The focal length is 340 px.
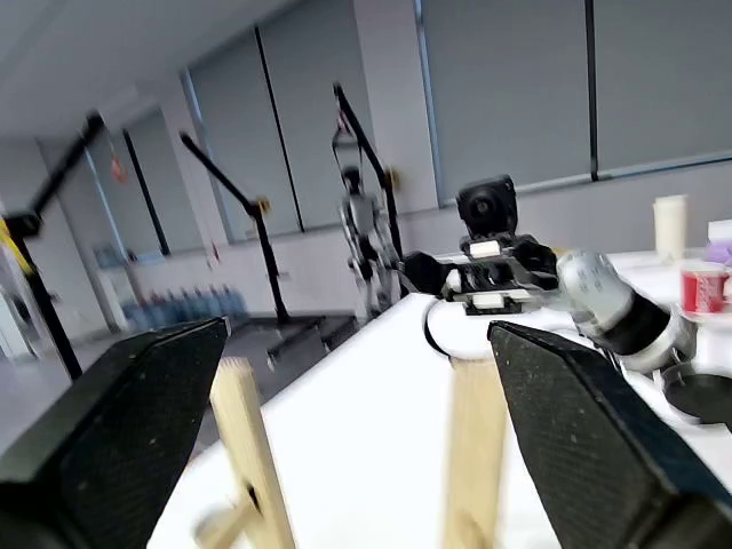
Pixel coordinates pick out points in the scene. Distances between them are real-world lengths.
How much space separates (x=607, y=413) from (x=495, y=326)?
0.043 meters

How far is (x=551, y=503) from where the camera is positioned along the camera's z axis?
68mm

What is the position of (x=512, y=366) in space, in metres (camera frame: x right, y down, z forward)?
(0.036, 0.016, 0.086)

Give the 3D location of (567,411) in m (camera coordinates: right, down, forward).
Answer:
(0.037, 0.021, 0.064)

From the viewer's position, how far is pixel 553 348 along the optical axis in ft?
0.233

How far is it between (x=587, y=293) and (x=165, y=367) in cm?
32.6

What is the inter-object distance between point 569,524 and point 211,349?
8.5 centimetres

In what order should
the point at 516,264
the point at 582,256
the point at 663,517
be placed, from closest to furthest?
the point at 663,517 → the point at 516,264 → the point at 582,256

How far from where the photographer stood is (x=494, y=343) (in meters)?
0.097

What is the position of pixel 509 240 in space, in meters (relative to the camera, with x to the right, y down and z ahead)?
(0.103, -0.043, 0.250)

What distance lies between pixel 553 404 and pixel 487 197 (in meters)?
0.224

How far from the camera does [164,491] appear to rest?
0.223 feet

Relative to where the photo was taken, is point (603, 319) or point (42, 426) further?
point (603, 319)

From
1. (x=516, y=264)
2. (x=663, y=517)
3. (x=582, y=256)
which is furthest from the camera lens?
(x=582, y=256)

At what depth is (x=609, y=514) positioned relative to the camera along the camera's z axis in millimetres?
54

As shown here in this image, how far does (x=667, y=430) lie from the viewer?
0.173 feet

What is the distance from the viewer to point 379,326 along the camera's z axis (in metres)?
1.008

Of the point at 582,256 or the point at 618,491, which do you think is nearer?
the point at 618,491

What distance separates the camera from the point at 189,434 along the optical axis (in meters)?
0.078

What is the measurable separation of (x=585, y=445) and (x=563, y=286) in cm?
27.6

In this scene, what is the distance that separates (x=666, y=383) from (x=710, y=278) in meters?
0.563

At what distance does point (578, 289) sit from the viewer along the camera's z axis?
0.976 ft

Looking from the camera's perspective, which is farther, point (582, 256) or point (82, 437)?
point (582, 256)
